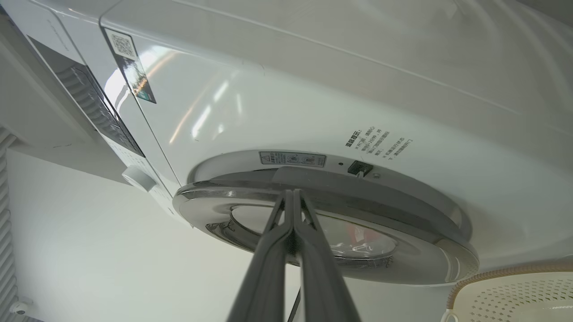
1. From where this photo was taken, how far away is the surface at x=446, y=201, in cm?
16.0cm.
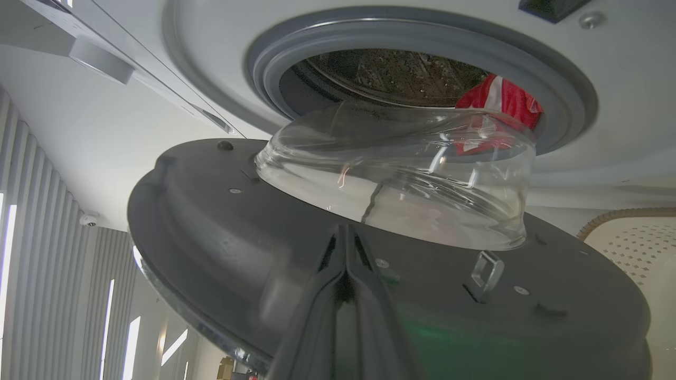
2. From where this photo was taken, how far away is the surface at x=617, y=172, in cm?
25.4cm.
